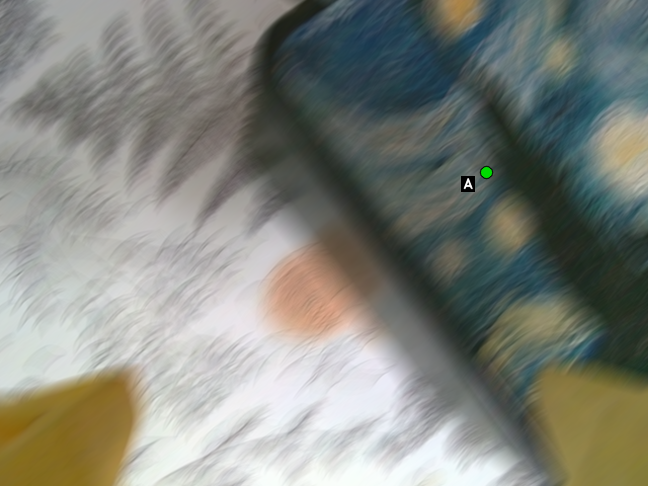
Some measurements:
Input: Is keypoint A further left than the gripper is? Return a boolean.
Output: False
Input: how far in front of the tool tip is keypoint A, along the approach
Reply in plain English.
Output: Estimated 3.8cm.
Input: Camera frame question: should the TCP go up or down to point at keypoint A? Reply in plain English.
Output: Up, in its own frame.
